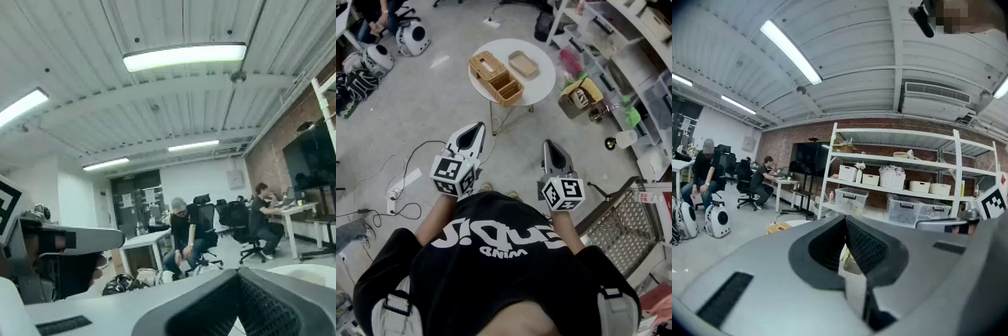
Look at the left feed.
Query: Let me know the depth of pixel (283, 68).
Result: The camera is 79.0 in from pixel (283, 68).
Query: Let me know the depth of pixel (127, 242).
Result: The camera is 96.6 in from pixel (127, 242).
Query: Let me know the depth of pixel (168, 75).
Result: The camera is 92.6 in from pixel (168, 75).
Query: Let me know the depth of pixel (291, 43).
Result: The camera is 61.5 in from pixel (291, 43).
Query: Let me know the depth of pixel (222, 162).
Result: The camera is 188.0 in from pixel (222, 162).
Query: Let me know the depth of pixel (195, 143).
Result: The camera is 152.9 in from pixel (195, 143).
